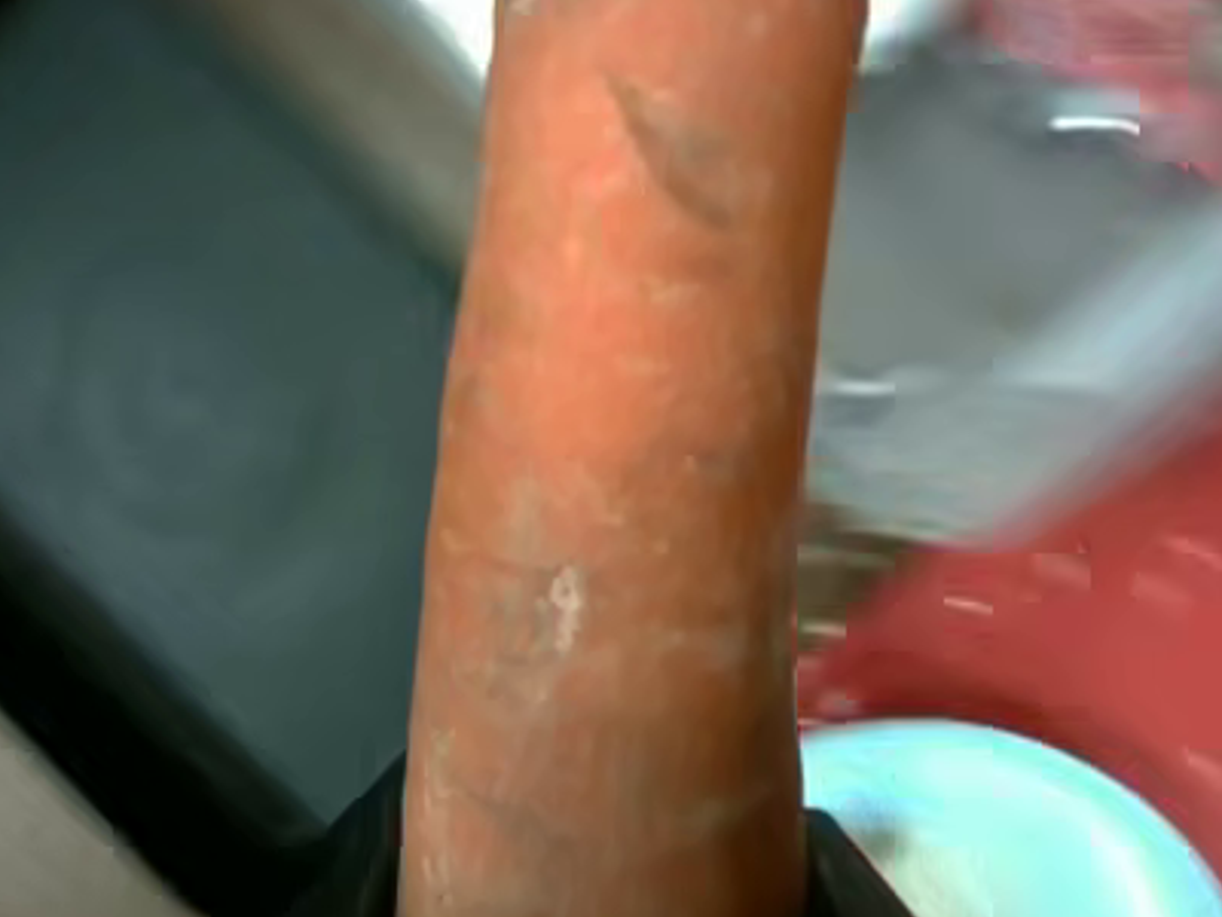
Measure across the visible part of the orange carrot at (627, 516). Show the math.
Real size ≈ 2.9 cm
Edges: (436, 505), (796, 526)
Apparent size = √((796 − 436)² + (526 − 505)²) = 361 px
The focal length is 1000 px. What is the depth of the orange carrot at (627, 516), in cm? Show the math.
Depth = focal length × real size ÷ apparent size = 1000 × 2.9 ÷ 361 = 8.0 cm
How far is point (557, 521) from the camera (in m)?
0.07
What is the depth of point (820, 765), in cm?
28.8
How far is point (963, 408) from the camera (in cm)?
28.5
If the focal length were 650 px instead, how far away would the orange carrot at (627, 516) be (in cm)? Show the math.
Depth = focal length × real size ÷ apparent size = 650 × 2.9 ÷ 361 = 5.2 cm
